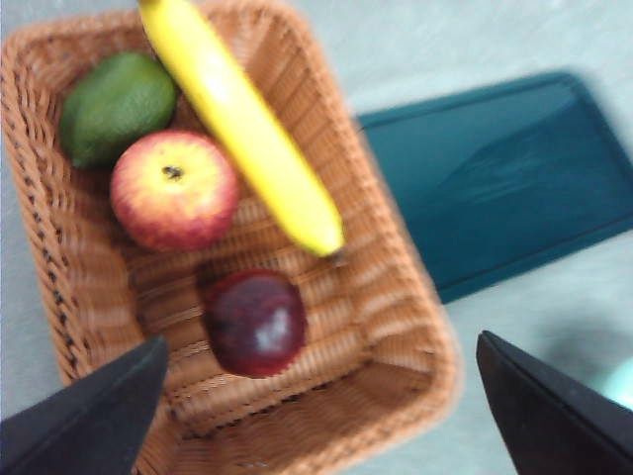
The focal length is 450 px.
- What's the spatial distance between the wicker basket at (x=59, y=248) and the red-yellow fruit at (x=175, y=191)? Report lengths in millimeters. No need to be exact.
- 66 millimeters
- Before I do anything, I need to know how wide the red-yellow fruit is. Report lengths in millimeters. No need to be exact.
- 68 millimeters
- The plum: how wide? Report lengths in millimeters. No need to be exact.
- 54 millimeters
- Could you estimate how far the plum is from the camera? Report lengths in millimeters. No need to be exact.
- 233 millimeters
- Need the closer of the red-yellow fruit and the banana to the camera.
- The red-yellow fruit
